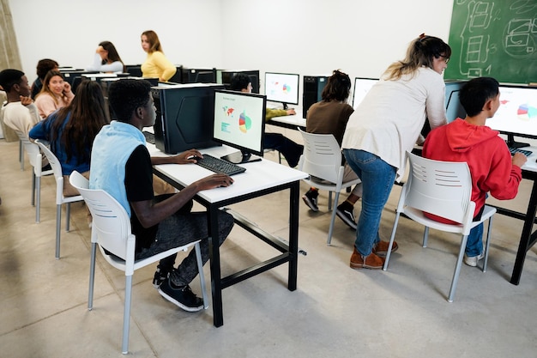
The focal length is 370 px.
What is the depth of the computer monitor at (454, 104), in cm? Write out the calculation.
Edges: (452, 81), (454, 120)
Real size: about 26.2 cm
Size in the image = sqrt((454 - 452)^2 + (120 - 81)^2) = 39 px
Depth = focal length * real size / size in the image = 370 * 26.2 / 39 = 248.6 cm
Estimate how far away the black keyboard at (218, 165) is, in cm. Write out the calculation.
Edges: (197, 158), (243, 172)
Real size: about 25.7 cm
Size in the image = sqrt((243 - 197)^2 + (172 - 158)^2) = 48 px
Depth = focal length * real size / size in the image = 370 * 25.7 / 48 = 198.1 cm
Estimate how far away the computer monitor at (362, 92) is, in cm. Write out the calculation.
Edges: (378, 78), (353, 109)
Real size: about 37.1 cm
Size in the image = sqrt((378 - 353)^2 + (109 - 78)^2) = 40 px
Depth = focal length * real size / size in the image = 370 * 37.1 / 40 = 343.2 cm
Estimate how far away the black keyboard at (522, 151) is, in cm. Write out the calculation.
Edges: (509, 151), (532, 152)
Real size: about 13.9 cm
Size in the image = sqrt((532 - 509)^2 + (152 - 151)^2) = 23 px
Depth = focal length * real size / size in the image = 370 * 13.9 / 23 = 223.6 cm
